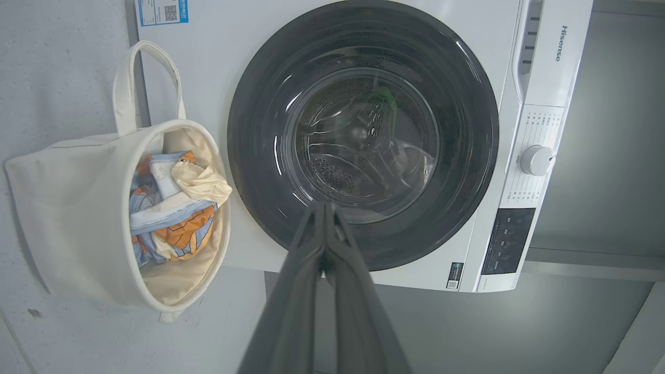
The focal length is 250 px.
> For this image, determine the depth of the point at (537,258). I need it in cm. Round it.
About 125 centimetres.
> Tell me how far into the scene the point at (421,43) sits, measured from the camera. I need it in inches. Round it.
About 17 inches from the camera.
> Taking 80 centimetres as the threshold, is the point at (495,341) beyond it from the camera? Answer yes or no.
Yes.
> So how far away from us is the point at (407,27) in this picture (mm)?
The point at (407,27) sits about 435 millimetres away.
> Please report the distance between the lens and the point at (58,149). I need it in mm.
I'd say 330 millimetres.
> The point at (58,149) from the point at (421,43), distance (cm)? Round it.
About 58 centimetres, straight-line.
